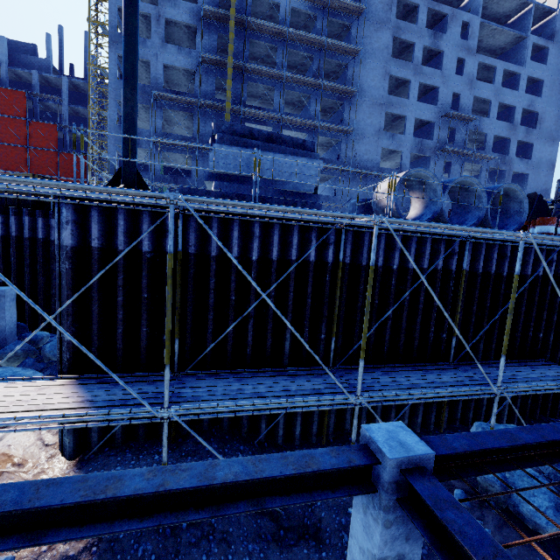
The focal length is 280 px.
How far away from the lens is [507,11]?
37.0 m

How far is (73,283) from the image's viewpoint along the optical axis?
609 cm

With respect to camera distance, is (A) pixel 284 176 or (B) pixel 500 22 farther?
(B) pixel 500 22

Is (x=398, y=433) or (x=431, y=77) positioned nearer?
(x=398, y=433)

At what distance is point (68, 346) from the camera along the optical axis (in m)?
6.19

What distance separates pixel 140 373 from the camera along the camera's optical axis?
651 cm

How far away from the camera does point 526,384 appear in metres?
7.41

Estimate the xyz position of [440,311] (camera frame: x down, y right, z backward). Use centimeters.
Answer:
(95, 492, -859)

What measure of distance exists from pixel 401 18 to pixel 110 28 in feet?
108

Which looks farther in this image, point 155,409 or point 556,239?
point 556,239

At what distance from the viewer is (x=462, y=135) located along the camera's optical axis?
3519 cm

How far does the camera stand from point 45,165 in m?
43.6

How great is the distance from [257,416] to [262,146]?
9.11m

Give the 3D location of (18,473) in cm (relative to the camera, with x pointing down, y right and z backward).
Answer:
(411, -553, -593)

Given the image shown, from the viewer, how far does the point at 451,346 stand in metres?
8.58

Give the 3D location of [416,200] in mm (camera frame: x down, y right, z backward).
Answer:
(-2702, 4643, -9555)

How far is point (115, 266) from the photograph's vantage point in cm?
627

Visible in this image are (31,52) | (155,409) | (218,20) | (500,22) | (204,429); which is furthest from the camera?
(31,52)

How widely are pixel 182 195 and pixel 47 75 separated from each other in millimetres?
60791

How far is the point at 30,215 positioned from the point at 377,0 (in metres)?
39.7

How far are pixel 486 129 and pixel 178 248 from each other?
149 feet

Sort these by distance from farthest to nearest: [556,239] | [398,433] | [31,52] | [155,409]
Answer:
[31,52], [556,239], [155,409], [398,433]

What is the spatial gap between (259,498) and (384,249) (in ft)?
21.6
